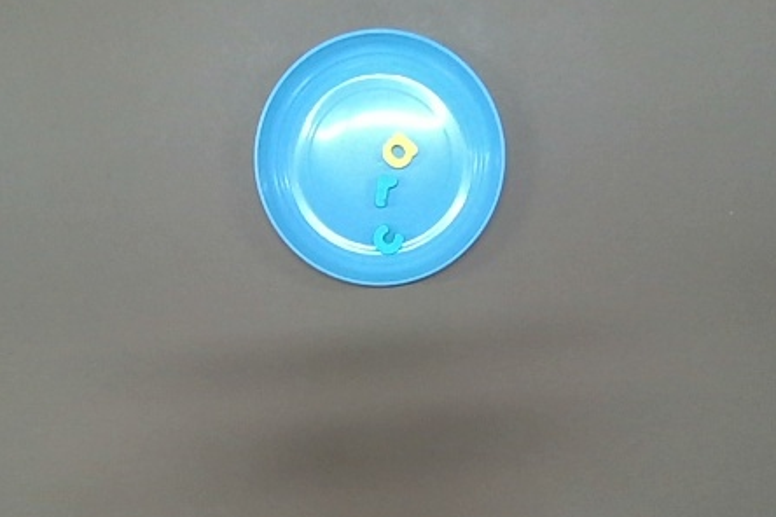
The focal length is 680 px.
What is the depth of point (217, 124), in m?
0.56
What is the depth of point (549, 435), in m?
0.60
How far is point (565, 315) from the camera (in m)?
0.58
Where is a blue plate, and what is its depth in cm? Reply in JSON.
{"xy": [380, 152], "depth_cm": 55.2}
